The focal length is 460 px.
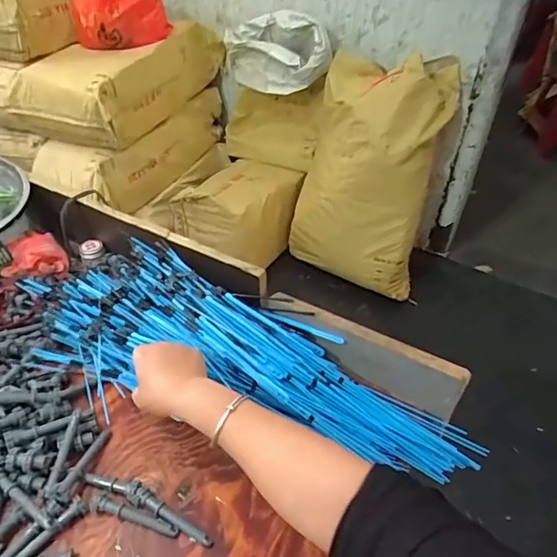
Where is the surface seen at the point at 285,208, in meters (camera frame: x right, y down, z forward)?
(0.030, -0.276, 1.837)

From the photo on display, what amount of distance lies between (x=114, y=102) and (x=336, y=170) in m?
0.777

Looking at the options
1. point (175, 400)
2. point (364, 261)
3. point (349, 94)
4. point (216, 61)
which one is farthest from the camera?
point (216, 61)

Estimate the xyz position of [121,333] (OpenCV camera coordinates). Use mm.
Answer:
(-210, 73, 620)

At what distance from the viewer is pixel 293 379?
0.584 metres

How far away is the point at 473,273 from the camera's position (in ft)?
6.633

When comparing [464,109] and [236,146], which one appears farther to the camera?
[236,146]

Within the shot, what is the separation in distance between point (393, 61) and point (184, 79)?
80.6 centimetres

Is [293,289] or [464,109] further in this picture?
[293,289]

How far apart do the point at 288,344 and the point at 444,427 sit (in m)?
0.227

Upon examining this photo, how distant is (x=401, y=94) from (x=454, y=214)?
1.986 feet

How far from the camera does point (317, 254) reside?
72.29 inches

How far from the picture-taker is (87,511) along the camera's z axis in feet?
1.628

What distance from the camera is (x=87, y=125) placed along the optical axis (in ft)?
4.995

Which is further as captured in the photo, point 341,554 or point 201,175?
point 201,175

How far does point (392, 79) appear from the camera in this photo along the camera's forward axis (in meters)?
1.512

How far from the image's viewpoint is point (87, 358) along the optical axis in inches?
24.74

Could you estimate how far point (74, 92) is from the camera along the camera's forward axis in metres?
1.507

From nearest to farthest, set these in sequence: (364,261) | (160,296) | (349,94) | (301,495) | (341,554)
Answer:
(341,554), (301,495), (160,296), (349,94), (364,261)

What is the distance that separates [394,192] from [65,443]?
1.345m

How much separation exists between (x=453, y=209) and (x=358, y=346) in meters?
1.450

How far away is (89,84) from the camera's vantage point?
58.35 inches

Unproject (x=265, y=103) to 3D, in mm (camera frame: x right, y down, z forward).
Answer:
(-54, -714, 1887)
